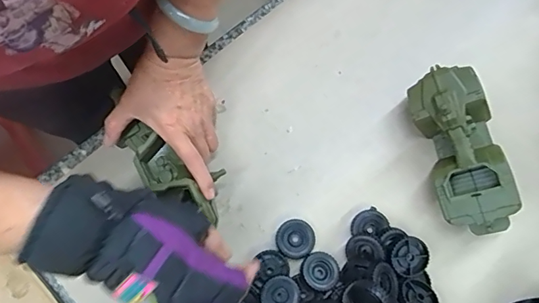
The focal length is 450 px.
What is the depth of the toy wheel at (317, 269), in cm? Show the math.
Endpoints: (319, 251), (319, 291)
Actual size ≈ 4.5 cm
Apparent size = 291 − 251 = 40 px
Distance from the camera = focal length × actual size / apparent size = 450 × 4.5 / 40 = 50.6 cm
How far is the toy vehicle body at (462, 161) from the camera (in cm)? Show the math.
Endpoints: (435, 65), (492, 233)
Actual size ≈ 20.2 cm
Apparent size = √((492 − 435)² + (233 − 65)²) = 177 px
Distance from the camera = focal length × actual size / apparent size = 450 × 20.2 / 177 = 51.4 cm
